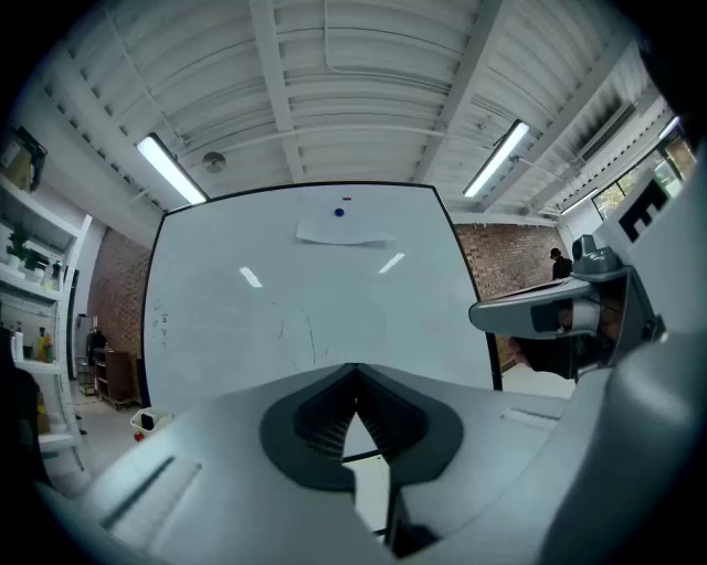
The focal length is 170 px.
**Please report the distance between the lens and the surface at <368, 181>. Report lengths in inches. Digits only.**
23.0

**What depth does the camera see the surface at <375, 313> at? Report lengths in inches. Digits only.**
17.3

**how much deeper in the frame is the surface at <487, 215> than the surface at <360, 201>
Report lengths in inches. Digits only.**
85.5

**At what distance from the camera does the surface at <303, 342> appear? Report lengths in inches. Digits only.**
15.5

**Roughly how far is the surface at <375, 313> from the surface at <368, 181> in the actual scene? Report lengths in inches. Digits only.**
19.5

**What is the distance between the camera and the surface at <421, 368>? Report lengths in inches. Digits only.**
16.2

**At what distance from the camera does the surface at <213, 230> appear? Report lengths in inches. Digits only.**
17.6

